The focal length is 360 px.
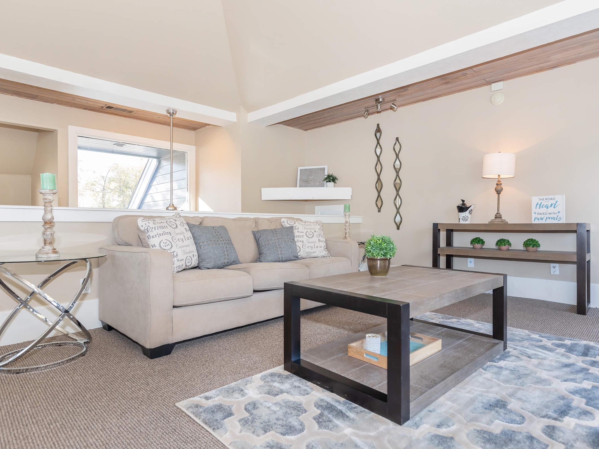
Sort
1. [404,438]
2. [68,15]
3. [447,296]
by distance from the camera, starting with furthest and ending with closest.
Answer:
[68,15] > [447,296] > [404,438]

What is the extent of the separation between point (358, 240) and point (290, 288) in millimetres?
3384

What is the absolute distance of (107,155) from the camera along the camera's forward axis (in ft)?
17.1

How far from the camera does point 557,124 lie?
11.7 ft

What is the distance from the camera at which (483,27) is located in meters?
2.76

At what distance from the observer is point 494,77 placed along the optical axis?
12.4ft

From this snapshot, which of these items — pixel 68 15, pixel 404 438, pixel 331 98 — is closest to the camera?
pixel 404 438

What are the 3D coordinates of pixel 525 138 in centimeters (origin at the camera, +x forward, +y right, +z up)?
(375, 232, 89)

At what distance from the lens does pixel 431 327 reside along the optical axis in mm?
2360

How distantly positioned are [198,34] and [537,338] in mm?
3845

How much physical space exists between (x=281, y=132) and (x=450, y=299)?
4.20 meters

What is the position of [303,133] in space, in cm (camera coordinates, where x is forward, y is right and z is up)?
(578, 6, 144)

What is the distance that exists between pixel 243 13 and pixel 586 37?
9.64 ft

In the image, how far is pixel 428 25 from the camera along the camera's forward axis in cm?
290

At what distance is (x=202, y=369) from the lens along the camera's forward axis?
6.33ft

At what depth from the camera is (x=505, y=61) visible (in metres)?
3.41

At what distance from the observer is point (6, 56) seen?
3.06 metres

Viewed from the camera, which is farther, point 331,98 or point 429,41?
point 331,98

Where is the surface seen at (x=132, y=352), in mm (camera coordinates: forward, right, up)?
(2202, -1010, -774)

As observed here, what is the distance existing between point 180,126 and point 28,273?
3538mm

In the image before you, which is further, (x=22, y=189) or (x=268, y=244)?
(x=22, y=189)

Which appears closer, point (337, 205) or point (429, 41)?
point (429, 41)

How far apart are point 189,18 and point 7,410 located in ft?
10.8
